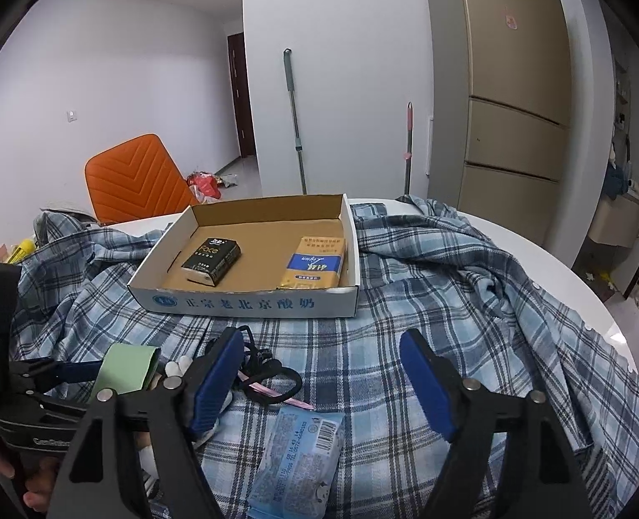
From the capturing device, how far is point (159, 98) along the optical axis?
181.9cm

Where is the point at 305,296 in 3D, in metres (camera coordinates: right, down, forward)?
(-0.012, 0.031, 0.213)

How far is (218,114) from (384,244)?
3.765 metres

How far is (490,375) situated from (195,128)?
3.379 meters

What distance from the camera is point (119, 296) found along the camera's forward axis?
0.876ft

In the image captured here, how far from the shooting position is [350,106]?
44.49 inches

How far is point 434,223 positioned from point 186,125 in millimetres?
3079

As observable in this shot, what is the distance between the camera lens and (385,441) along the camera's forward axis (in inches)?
5.37

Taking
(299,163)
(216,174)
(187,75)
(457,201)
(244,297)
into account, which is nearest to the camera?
(244,297)

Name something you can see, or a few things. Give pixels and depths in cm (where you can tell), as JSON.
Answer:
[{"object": "round white table", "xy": [571, 277]}, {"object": "cardboard tray", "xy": [253, 304], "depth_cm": 22.0}, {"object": "fridge", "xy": [517, 101]}, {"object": "yellow tissue pack", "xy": [315, 262], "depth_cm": 26.9}, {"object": "blue wet-wipe packet", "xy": [300, 461], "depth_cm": 11.1}, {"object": "orange chair", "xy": [137, 177], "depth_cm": 74.0}]

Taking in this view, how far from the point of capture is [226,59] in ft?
9.516

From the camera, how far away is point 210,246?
29.9cm

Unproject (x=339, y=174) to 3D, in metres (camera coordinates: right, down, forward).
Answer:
(0.111, -0.466, 1.357)

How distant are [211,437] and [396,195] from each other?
1.431 meters

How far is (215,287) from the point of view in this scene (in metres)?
0.271

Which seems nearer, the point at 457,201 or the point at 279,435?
the point at 279,435

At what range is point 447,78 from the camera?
2.570 ft

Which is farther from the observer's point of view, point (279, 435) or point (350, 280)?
point (350, 280)
